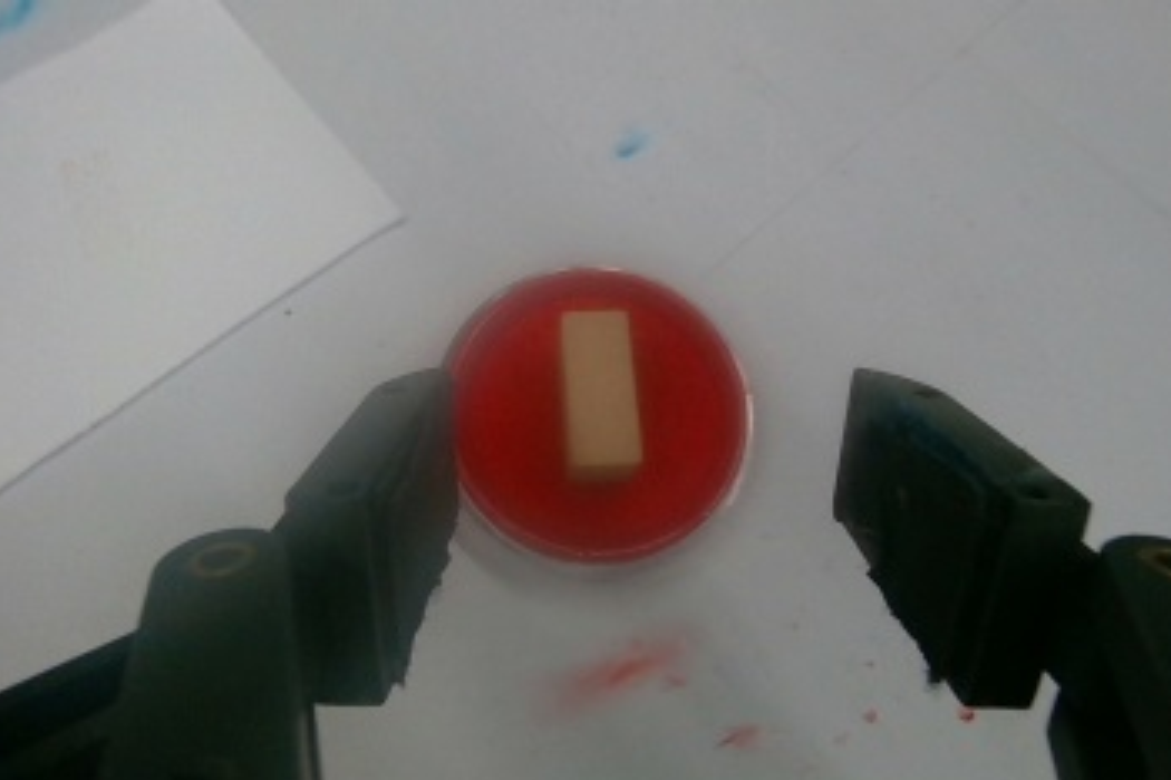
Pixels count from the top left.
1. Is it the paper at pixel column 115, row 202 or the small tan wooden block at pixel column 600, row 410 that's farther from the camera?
the paper
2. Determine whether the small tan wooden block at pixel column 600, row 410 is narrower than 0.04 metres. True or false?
true
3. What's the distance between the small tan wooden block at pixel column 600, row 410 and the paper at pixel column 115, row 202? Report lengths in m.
~0.152 metres
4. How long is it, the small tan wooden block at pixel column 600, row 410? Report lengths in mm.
~37 millimetres
